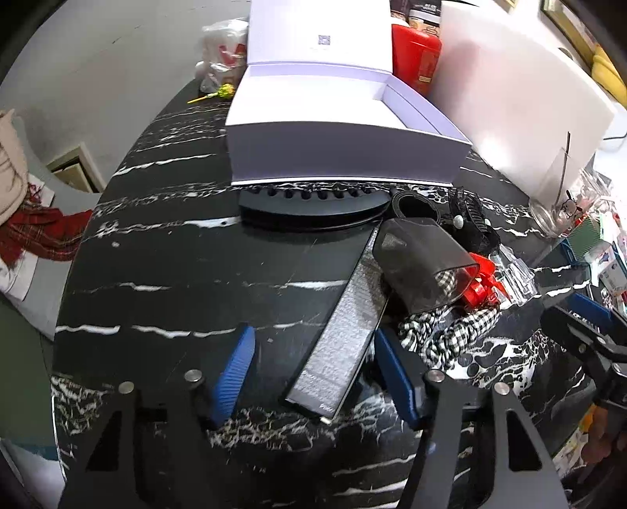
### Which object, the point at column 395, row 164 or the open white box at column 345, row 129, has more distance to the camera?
The point at column 395, row 164

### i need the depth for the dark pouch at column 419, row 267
10 cm

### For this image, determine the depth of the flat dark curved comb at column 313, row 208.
16 cm

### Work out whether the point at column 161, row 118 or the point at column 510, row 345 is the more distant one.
The point at column 161, row 118

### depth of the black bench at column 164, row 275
14 cm

